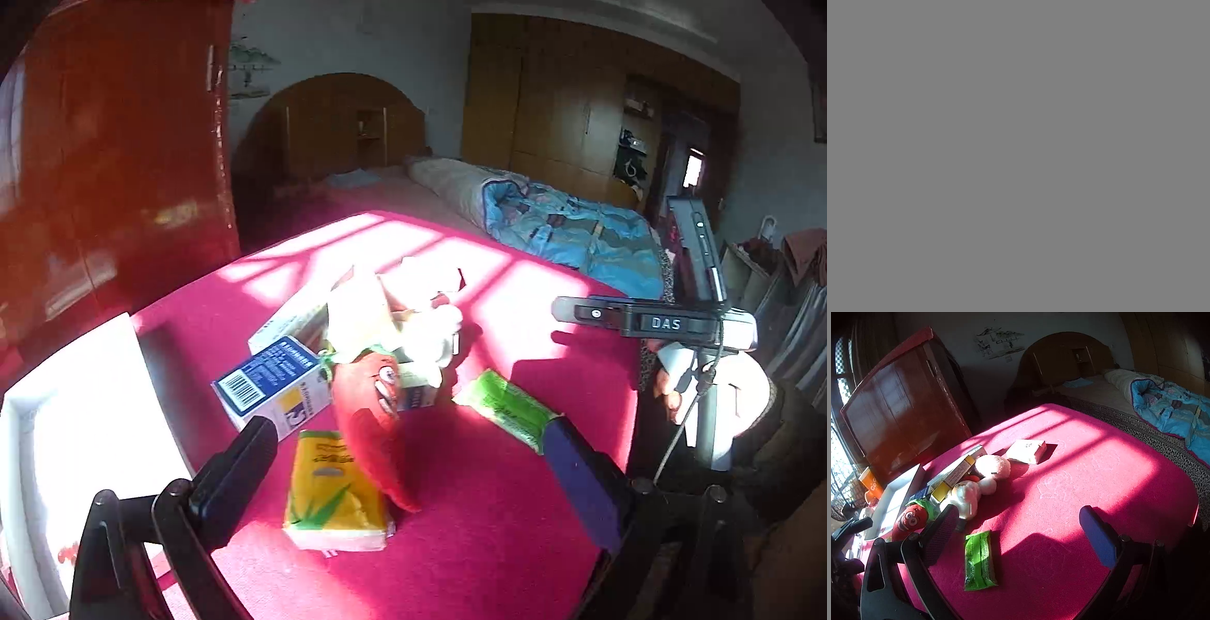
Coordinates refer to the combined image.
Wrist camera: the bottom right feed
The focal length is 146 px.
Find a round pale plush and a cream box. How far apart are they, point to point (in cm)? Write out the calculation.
Round pale plush: at (993, 466), depth ≈ 26.4 cm
Cream box: at (1028, 450), depth ≈ 28.7 cm
Gap across the image ≈ 7.1 cm
Depth gap = 28.7 − 26.4 = 2.3 cm
Distance = √(gap across the image² + depth gap²) = √(7.1² + 2.3²) = 7.5 cm
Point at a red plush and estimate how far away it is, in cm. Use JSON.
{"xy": [910, 522], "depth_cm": 17.4}
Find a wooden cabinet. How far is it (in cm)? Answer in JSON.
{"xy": [902, 411], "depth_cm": 40.4}
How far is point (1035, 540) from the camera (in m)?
0.17
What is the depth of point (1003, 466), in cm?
26.8
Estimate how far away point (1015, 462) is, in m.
0.32
